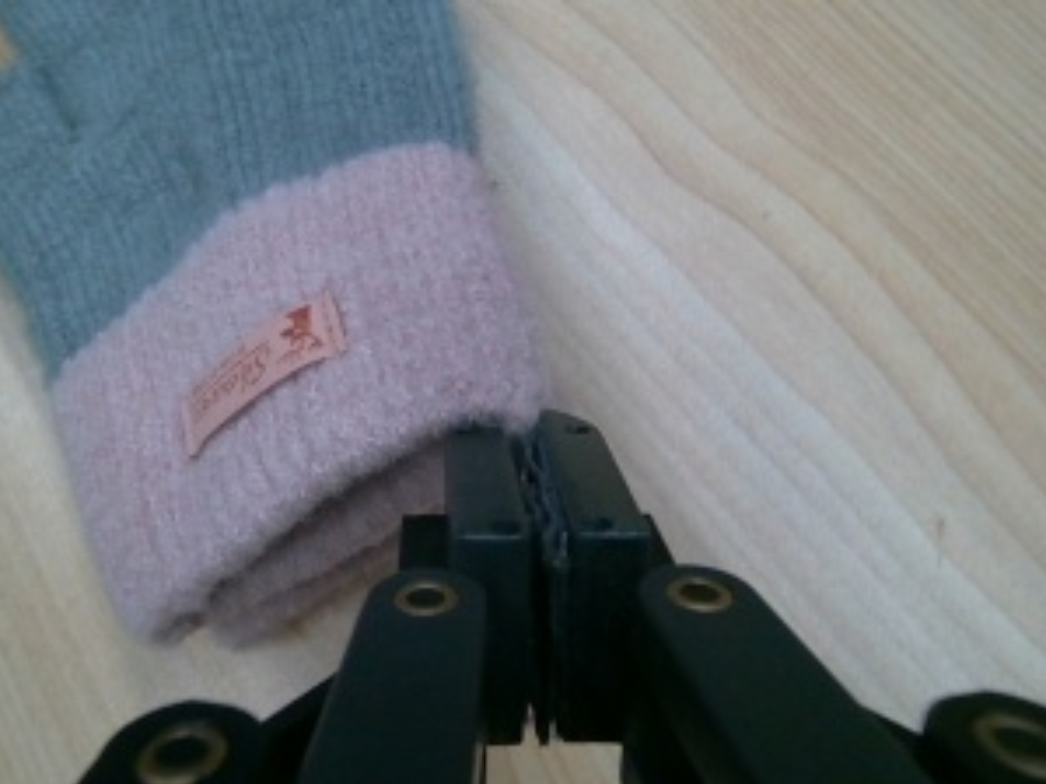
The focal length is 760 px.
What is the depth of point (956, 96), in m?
0.180
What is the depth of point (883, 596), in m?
0.149
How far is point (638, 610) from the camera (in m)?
0.070
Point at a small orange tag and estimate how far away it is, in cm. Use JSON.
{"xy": [260, 372], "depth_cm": 13.6}
